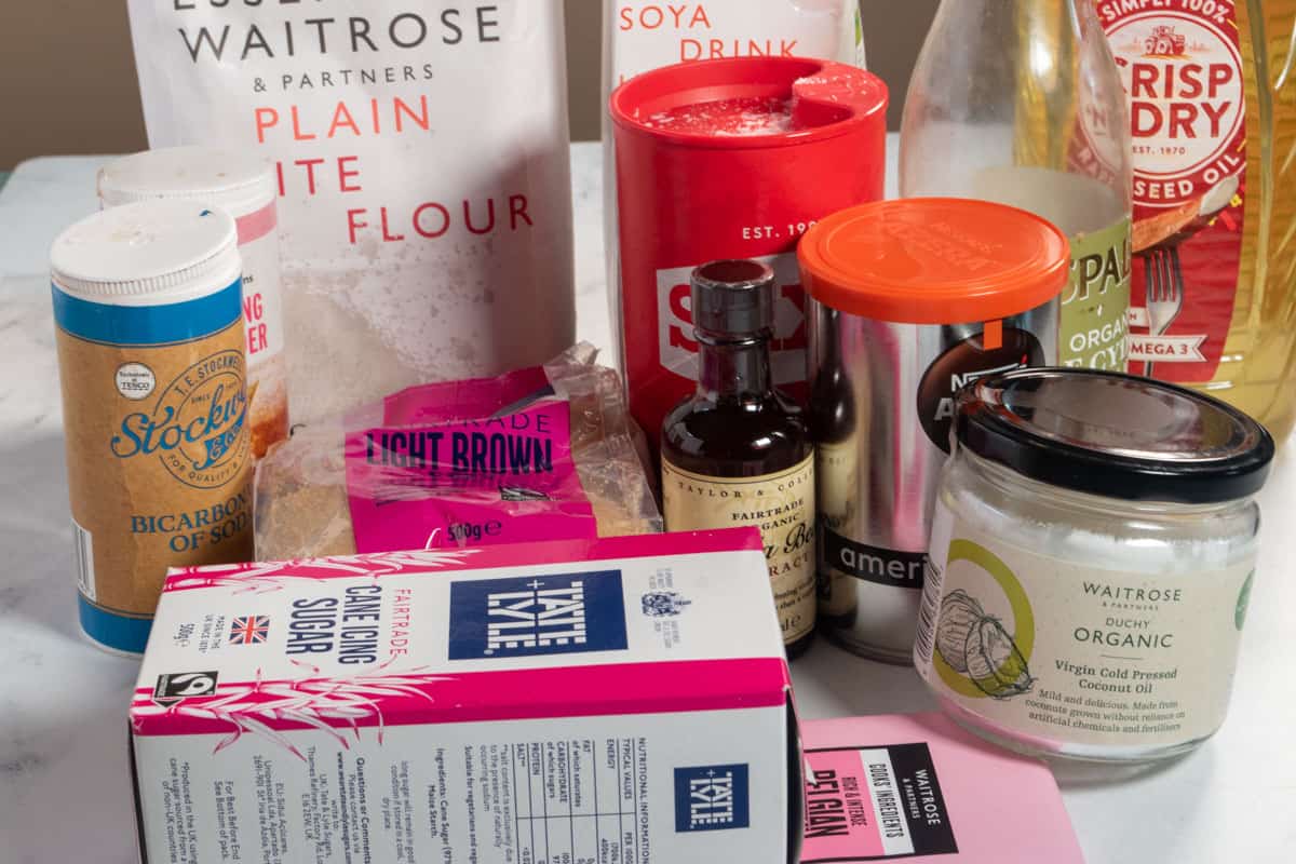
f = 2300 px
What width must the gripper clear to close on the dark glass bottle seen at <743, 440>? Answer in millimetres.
42 mm
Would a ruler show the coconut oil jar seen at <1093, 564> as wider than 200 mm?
no
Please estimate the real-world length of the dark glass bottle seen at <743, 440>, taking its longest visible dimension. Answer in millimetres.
112 mm
